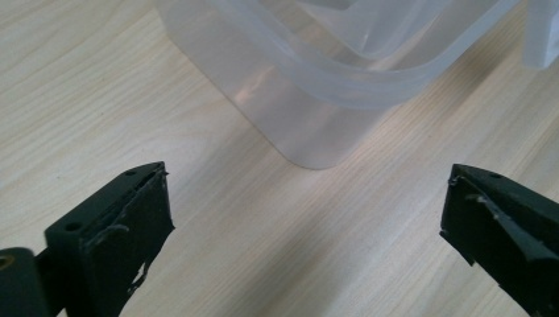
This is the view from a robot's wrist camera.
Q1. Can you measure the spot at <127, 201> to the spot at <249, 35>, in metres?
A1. 0.067

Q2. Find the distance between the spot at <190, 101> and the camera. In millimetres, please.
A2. 196

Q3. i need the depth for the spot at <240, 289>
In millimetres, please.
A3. 159

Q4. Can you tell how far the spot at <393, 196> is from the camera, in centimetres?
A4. 17.9

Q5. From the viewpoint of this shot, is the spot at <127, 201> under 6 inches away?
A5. yes

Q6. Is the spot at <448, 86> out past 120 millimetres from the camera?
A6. yes

